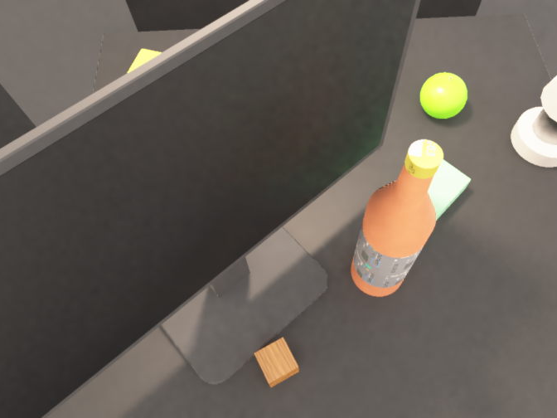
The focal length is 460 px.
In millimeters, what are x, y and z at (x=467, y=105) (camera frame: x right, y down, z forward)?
(331, -180, 794)

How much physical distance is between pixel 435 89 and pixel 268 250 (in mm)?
371

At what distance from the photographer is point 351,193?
726mm

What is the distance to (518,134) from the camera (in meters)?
0.728

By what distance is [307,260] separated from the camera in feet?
2.189

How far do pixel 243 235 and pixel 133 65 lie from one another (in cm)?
47.1

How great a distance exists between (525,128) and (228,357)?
574 millimetres

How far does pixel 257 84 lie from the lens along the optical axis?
0.353 m

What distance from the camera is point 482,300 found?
2.090 ft

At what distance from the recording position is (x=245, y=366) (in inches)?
24.19

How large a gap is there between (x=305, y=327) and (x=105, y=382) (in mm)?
270

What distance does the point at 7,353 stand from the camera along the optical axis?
14.77 inches

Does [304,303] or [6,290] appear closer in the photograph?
[6,290]

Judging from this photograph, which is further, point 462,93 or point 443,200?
point 462,93

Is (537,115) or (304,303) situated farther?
(537,115)

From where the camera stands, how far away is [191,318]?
0.638 metres

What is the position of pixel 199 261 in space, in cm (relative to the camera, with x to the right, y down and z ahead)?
(-8.4, 5.6, 49.9)
